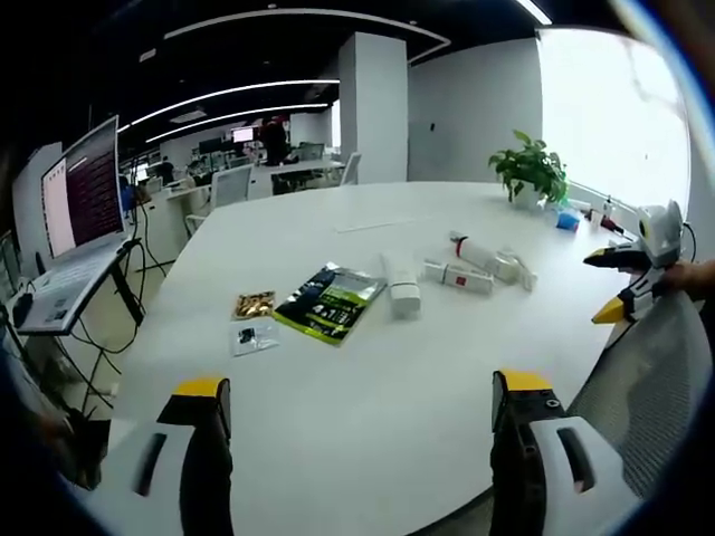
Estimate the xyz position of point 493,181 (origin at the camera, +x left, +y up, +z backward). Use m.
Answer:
(-1.620, 1.062, -2.459)

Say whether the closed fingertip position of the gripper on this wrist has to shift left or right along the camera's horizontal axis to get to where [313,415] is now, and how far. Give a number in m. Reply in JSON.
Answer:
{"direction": "left", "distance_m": 0.044}

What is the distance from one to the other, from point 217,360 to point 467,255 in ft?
1.505

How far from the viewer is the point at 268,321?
0.308 meters

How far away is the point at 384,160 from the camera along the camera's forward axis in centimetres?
292.7

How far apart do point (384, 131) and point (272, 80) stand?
10.778 ft

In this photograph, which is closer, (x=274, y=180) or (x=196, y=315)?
(x=196, y=315)

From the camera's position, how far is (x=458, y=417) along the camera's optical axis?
18.1cm

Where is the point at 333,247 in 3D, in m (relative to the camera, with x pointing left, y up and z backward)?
(0.062, 0.044, -0.511)

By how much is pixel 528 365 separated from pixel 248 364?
34.0 cm

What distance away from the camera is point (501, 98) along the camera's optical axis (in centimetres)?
189.2

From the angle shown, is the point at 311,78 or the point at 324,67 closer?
the point at 324,67

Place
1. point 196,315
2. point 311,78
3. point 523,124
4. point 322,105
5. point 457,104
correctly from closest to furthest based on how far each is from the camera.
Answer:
point 196,315
point 523,124
point 457,104
point 311,78
point 322,105

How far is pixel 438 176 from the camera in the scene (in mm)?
3326

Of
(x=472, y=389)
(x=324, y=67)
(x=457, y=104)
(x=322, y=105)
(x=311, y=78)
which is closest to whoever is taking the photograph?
(x=472, y=389)

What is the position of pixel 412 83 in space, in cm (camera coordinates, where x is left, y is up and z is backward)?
(-88.1, 319.6, -311.2)

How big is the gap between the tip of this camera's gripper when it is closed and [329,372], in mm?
135

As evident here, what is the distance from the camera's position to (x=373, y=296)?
354 millimetres

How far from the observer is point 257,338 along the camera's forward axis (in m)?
0.279

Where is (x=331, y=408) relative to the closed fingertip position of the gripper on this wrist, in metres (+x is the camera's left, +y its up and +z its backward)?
(0.027, -0.086, -0.075)

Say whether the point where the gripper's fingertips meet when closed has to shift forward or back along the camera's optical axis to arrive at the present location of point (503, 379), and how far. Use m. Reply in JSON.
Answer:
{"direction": "back", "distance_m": 0.042}

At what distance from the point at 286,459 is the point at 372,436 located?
0.267 ft

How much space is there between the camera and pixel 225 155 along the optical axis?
3782mm

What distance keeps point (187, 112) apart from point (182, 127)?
49.0 cm

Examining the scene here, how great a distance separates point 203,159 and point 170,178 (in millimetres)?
827

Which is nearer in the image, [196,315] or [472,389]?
[472,389]

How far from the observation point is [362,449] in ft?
0.529
